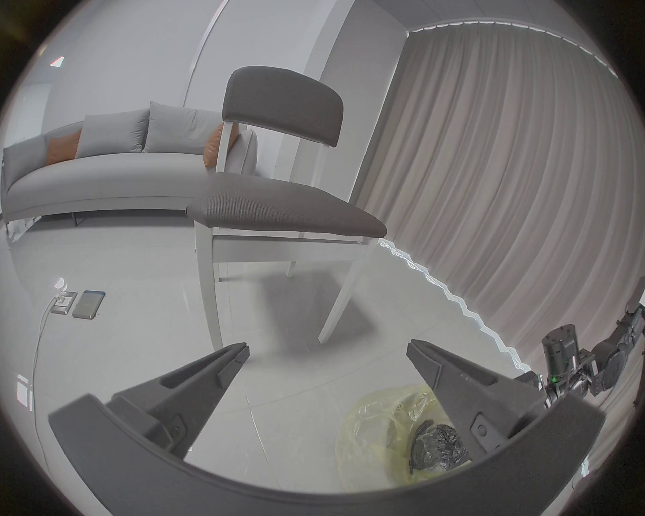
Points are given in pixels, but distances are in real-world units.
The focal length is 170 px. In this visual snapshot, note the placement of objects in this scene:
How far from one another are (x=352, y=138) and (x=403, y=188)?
0.876 metres

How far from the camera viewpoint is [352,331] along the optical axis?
2.165 feet

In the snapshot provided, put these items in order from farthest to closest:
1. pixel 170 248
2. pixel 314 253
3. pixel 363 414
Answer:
pixel 170 248
pixel 314 253
pixel 363 414

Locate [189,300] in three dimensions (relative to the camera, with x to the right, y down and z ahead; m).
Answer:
(-0.490, 0.152, 0.530)

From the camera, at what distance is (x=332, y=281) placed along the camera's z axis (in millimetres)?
919

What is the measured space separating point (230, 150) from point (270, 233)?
895mm

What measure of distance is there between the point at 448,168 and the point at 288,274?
5.127 feet

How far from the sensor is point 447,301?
1127 millimetres

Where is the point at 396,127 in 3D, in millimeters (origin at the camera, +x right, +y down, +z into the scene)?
(807, -1454, 1559)

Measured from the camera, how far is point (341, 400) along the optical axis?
41.6cm

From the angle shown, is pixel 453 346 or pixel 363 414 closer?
pixel 363 414

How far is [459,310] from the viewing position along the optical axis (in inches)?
41.38

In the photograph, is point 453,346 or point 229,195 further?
point 453,346

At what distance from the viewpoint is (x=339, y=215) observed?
1.066 ft

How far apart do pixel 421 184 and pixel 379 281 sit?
1082 millimetres

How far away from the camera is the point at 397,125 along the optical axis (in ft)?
5.062

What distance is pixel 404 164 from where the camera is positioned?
1514 millimetres

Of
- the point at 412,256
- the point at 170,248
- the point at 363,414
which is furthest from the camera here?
the point at 412,256

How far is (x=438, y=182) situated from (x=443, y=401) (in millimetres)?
1722

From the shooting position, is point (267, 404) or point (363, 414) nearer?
point (363, 414)

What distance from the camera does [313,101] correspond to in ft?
1.422

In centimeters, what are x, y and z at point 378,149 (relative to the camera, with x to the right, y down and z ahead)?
(64.1, -128.2, 178.7)

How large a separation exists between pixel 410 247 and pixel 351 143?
1.361 meters
